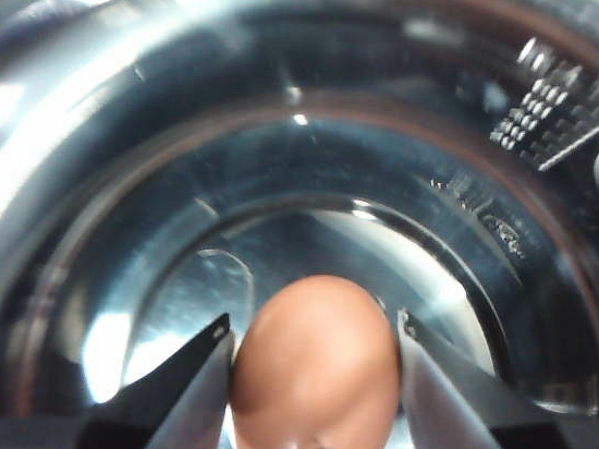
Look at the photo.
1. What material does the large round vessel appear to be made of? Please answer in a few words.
Clear glass or transparent plastic.
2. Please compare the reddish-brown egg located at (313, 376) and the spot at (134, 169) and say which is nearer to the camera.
The reddish-brown egg located at (313, 376).
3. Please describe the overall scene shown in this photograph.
A gripper's two jaws extend from the bottom edge and hold a brown egg between them. Below it is a shiny, round, dish-like vessel with concentric rings and bright reflections. A grater-like object with rows of raised bumps, or its reflection, appears at the upper right.
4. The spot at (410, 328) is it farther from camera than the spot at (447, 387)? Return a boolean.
True
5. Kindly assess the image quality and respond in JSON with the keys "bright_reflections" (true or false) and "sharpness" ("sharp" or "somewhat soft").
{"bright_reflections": true, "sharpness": "somewhat soft"}
